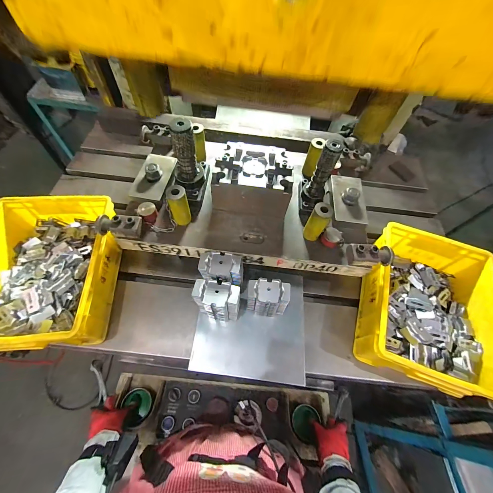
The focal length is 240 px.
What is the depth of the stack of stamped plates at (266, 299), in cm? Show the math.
Endpoints: (247, 297), (290, 297)
True span ≈ 10.2 cm
Apparent span = 290 - 247 = 43 px
Distance = focal length · true span / apparent span = 240 · 10.2 / 43 = 56.9 cm
